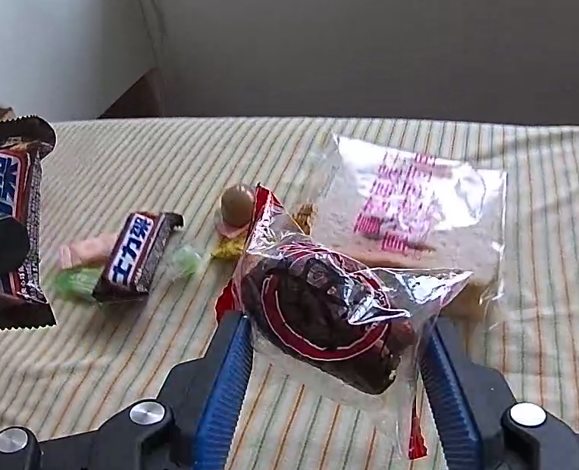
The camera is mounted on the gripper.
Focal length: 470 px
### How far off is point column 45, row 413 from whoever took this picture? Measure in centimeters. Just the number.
20.7

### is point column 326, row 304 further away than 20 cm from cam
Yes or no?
no

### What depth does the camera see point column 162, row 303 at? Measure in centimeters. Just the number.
25.5

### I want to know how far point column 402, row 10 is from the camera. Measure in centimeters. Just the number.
64.4

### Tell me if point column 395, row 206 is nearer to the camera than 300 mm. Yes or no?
yes

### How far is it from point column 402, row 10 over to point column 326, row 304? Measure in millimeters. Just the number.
674

